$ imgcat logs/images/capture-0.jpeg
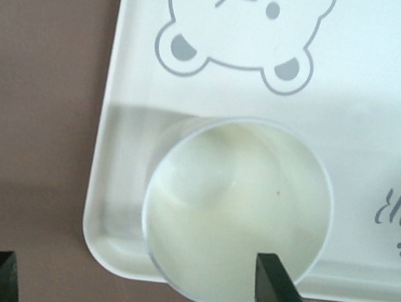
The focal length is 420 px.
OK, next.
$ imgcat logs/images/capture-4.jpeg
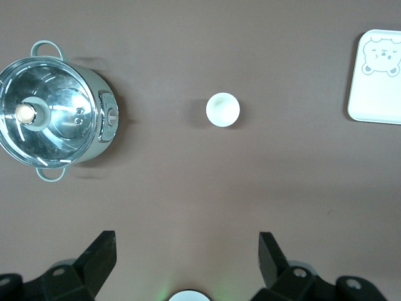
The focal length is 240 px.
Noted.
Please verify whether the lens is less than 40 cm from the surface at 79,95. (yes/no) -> no
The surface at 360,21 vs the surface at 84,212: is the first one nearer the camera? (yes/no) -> yes
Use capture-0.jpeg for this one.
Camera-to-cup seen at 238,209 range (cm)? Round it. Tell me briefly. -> Estimated at 24 cm.
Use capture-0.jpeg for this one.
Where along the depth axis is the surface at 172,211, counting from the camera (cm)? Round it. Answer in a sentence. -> That's 24 cm.
